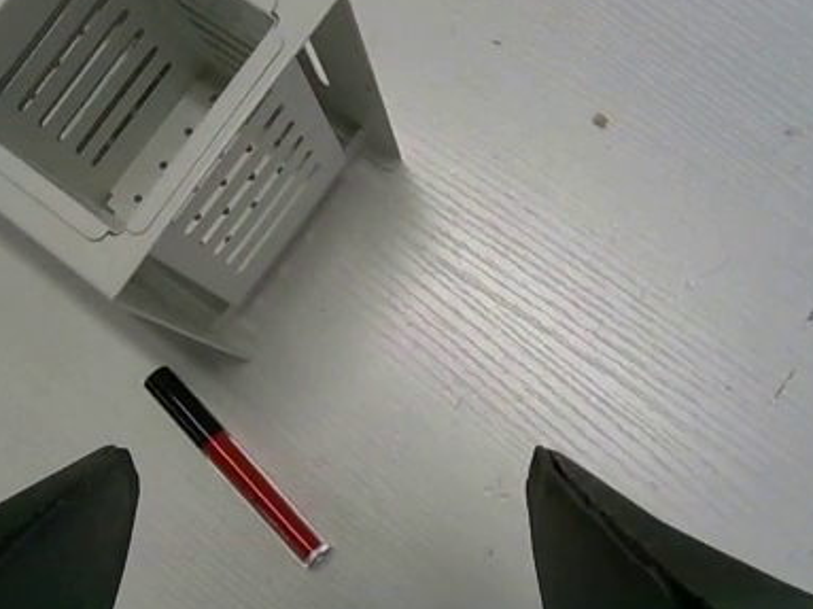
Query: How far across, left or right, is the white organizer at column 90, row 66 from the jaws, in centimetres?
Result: About 9.1 centimeters left.
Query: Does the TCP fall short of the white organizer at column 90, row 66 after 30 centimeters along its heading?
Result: No.
